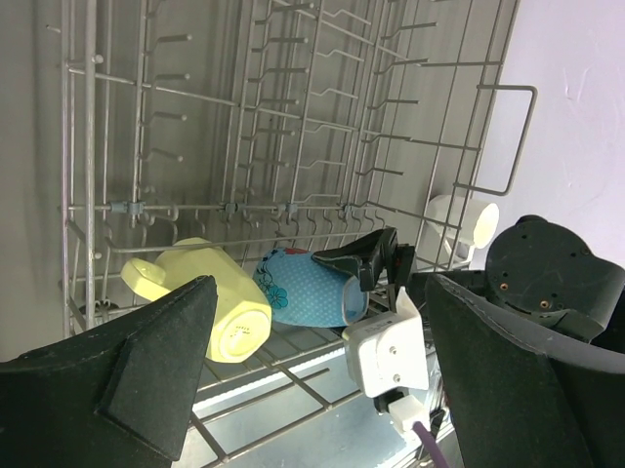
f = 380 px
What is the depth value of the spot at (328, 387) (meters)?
Looks like 0.694 m.
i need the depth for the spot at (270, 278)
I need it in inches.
Estimated at 15.3 in.
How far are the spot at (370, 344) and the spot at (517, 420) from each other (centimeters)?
15.6 cm
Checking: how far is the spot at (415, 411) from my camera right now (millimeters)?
I'd say 230 mm.
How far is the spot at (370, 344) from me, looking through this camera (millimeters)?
I'd say 232 mm.
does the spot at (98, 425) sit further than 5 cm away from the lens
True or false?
True.
